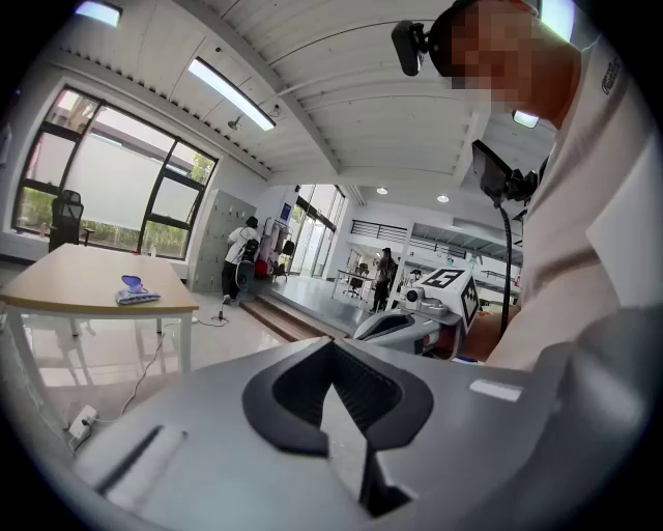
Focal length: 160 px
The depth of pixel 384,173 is 240cm.
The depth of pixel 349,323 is 266cm.
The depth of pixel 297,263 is 549cm.
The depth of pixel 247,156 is 288cm.
